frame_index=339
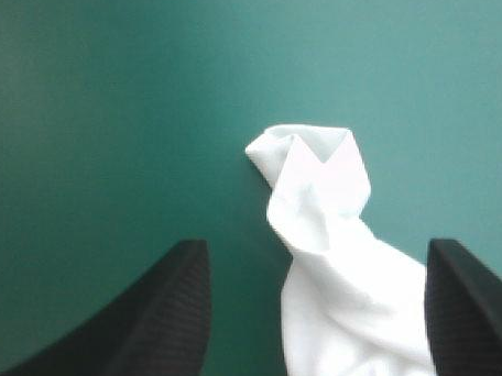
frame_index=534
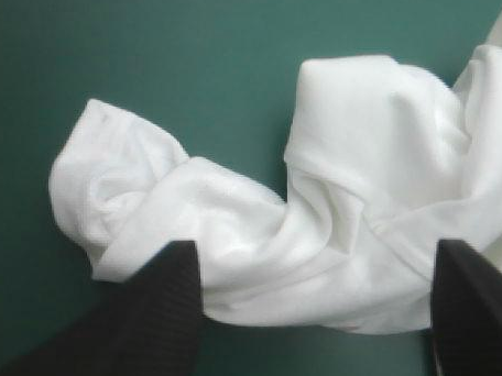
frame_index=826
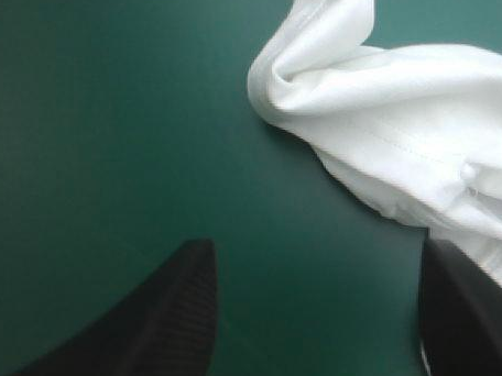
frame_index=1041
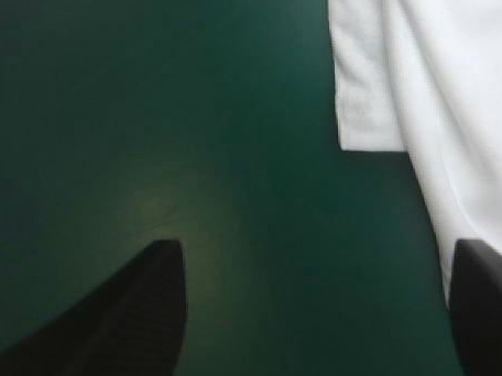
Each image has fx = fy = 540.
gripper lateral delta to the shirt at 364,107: right 21 mm
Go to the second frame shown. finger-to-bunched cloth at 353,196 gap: 73 mm
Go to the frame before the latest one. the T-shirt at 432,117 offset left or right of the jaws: right 44 mm
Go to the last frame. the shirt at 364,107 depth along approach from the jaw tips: 128 mm
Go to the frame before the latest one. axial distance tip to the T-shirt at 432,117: 98 mm
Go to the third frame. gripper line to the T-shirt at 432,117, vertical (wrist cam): up 4 mm
